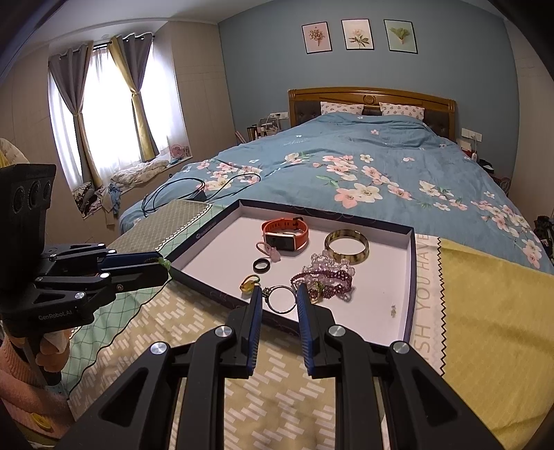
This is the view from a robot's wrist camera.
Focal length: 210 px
Is the 3.1 centimeters finger gap too small to fit the orange watch? True or false?

True.

Using the wrist camera's axes, express the position of the tray at (212, 263) relative to the orange watch at (291, 241) as left/right, up/down and forward/back distances. Give it in cm.

Left by 11.2 centimeters; down by 3.1 centimeters; forward by 1.3 centimeters.

